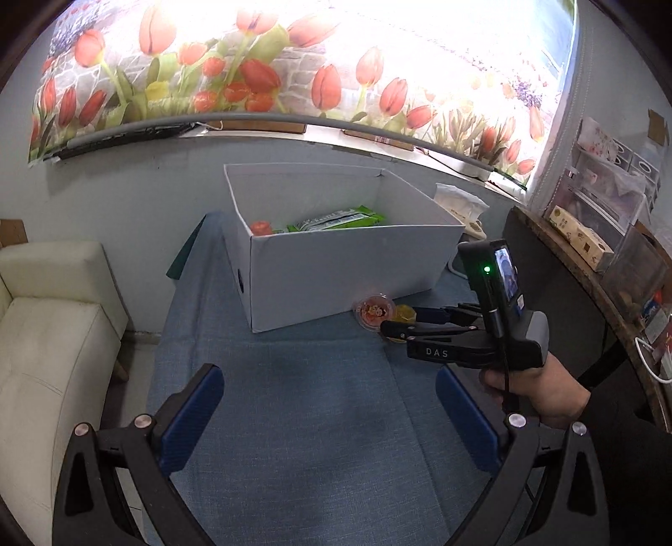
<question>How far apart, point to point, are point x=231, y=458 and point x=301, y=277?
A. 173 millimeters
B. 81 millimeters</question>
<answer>A</answer>
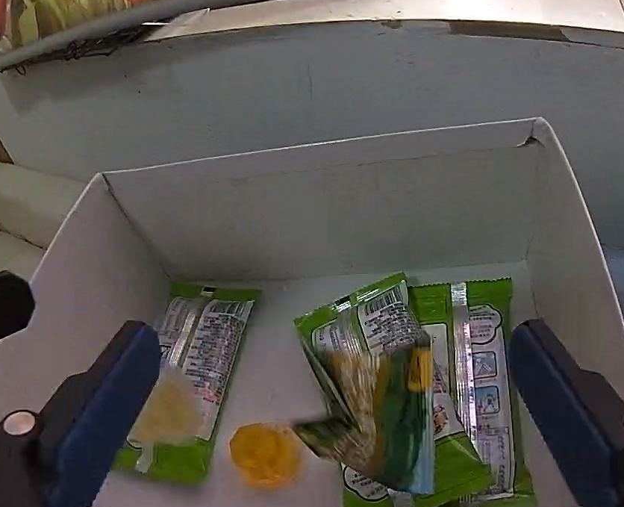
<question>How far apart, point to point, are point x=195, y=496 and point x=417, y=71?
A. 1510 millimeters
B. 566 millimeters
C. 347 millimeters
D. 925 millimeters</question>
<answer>C</answer>
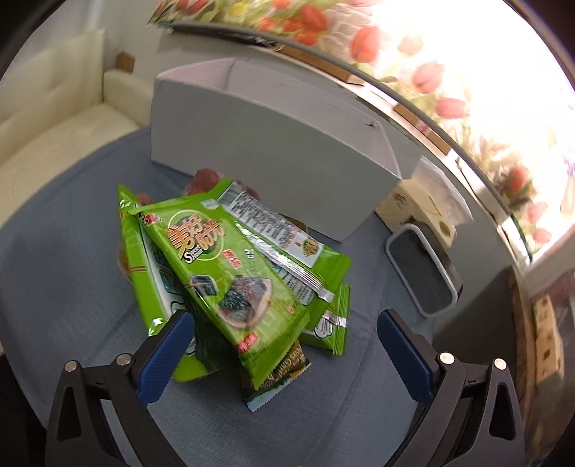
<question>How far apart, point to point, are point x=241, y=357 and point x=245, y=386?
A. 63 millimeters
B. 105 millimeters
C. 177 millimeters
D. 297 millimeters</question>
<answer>A</answer>
